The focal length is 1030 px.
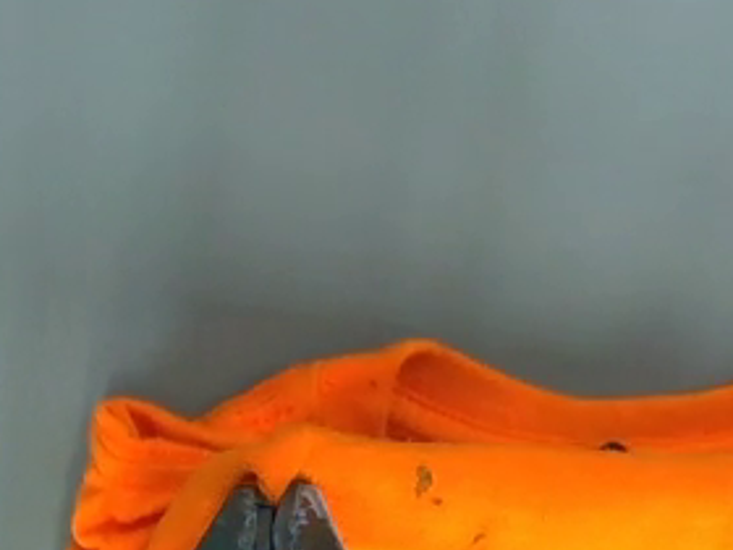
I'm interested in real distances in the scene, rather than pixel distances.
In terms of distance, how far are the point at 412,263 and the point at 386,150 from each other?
0.027 m

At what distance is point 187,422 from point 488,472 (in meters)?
0.065

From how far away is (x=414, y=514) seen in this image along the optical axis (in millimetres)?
164

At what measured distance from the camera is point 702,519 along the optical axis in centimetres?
19.7

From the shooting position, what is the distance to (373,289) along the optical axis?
236 millimetres

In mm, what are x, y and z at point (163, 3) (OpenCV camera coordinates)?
(-40, -53, 205)

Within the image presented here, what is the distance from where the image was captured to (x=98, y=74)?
200 mm

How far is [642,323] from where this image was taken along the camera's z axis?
0.276 metres

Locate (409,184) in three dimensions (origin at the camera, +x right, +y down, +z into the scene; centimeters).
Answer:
(0.9, -2.0, 23.7)

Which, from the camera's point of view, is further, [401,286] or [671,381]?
[671,381]

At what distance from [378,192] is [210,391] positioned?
0.058 meters

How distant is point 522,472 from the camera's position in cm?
17.9

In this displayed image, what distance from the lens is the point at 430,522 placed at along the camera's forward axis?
0.167 meters

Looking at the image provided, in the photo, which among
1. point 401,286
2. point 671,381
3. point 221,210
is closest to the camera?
point 221,210

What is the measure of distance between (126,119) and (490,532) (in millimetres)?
106

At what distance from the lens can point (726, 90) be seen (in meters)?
0.279

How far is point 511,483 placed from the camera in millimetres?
176

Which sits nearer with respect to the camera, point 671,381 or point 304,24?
point 304,24

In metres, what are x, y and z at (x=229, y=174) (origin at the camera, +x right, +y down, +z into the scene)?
(-0.029, -0.021, 0.216)

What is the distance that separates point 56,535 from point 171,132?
87mm

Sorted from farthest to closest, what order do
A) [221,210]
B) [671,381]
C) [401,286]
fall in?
[671,381]
[401,286]
[221,210]

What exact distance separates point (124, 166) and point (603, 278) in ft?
0.417
